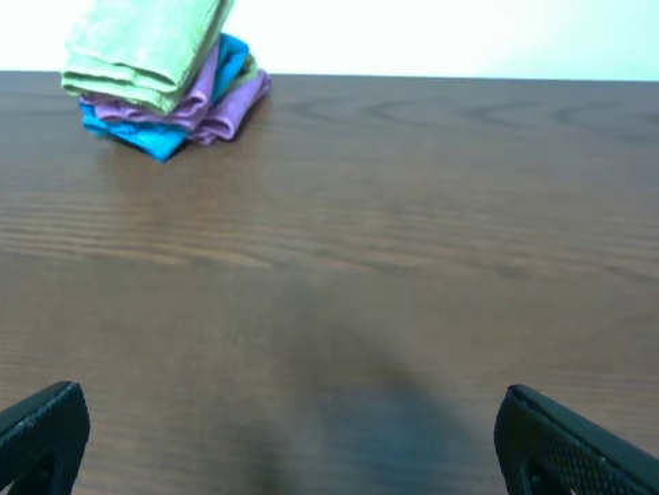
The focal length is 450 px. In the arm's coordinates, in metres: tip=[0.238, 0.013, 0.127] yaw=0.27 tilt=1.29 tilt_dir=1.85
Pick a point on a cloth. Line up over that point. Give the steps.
Cloth: at (139, 41)
Going straight down, the gripper lands: below the image
Gap right in the image: about -0.125 m
Gap up in the image: about 0.336 m
Image right, in the arm's axes = (cos(yaw), sin(yaw)) = (cos(0.27), sin(0.27)) = (0.964, 0.267)
Image up, in the arm's axes = (-sin(yaw), cos(yaw)) = (-0.267, 0.964)
Move = gap right * image right + gap up * image up = -0.125 * (0.964, 0.267) + 0.336 * (-0.267, 0.964) = (-0.210, 0.291) m
Goal = tip + move = (0.238, 0.013) + (-0.210, 0.291) = (0.028, 0.304) m
Length of the move = sqrt((-0.210)^2 + 0.291^2) = 0.359 m
Lined up already (within 0.02 m)? 0.359 >= 0.02, so no
